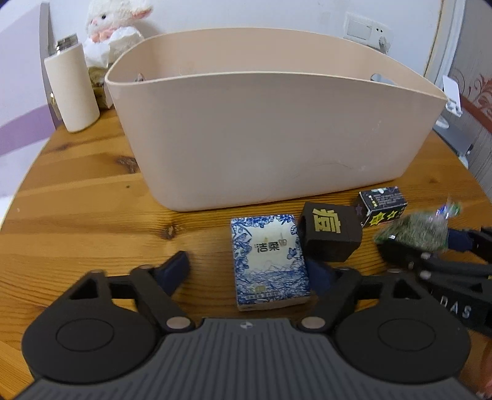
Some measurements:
(1) What is the distance between the gold character at <330, 222> and the blue-and-white tissue pack at <271, 262>, measured point to point (inches)? A rough figure will do.
Solution: 2 inches.
(2) From the camera, how far is the gold character at <330, 222> (inches)? A rough figure will do.
Solution: 6 inches.
(3) What's the camera depth reading for the blue-and-white tissue pack at <271, 262> (inches)? A rough figure will do.
Solution: 5 inches.
